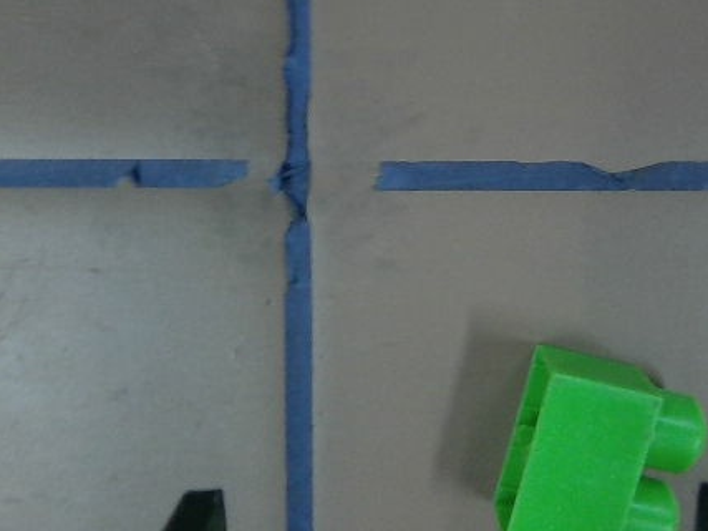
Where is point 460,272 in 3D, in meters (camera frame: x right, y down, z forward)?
(0.038, 0.003, 0.275)

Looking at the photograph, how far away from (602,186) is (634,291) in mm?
39

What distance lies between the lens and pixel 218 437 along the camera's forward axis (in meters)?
0.295

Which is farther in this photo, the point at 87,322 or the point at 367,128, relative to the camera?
the point at 87,322

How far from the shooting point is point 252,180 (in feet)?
0.904

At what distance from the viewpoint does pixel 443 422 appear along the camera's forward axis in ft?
0.938

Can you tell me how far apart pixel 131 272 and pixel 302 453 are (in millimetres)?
91

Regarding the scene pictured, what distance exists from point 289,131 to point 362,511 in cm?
14.4

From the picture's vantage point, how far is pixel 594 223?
268 millimetres

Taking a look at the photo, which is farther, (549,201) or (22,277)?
(22,277)

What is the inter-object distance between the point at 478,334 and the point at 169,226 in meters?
0.118

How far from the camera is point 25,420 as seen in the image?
0.984 ft

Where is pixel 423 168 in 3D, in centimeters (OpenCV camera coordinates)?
(2.5, -3.4, 26.9)

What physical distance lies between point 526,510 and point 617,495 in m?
0.030

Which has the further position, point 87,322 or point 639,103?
point 87,322

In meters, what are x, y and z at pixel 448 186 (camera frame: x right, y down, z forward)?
(0.033, -0.028, 0.270)

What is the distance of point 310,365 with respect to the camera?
0.939ft

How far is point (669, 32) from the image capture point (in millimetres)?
254

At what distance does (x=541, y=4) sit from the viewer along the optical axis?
0.256 metres

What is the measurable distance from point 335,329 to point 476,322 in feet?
0.168

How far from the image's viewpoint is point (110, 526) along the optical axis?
0.305 meters
